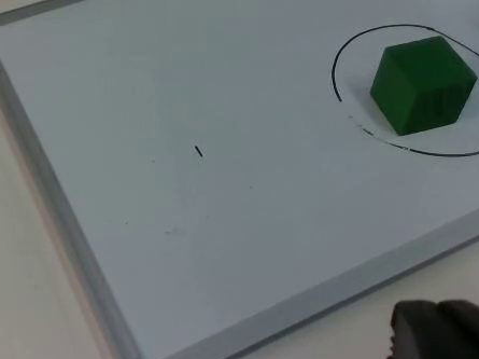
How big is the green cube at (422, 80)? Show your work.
Actual size ≈ 6.7 cm
Opposite edges: (414, 42), (432, 127)
Size in pixels = sqrt((432 - 414)^2 + (127 - 42)^2) = 87 px
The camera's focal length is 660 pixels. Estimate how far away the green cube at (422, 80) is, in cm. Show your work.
Depth = focal length * actual size / size in pixels = 660 * 6.7 / 87 = 50.8 cm
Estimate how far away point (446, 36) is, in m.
0.588
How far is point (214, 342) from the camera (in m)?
0.407
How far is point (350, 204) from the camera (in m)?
0.472
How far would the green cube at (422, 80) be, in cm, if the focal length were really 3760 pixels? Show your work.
Depth = focal length * actual size / size in pixels = 3760 * 6.7 / 87 = 289.6 cm
